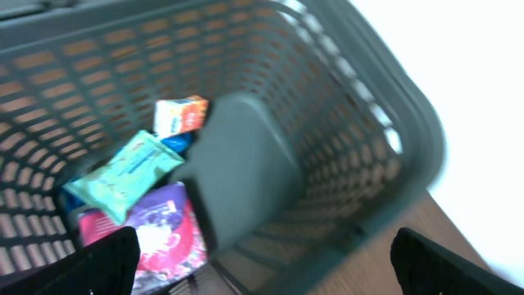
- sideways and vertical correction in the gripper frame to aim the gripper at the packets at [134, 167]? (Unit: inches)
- 6.8 inches left / 4.2 inches down
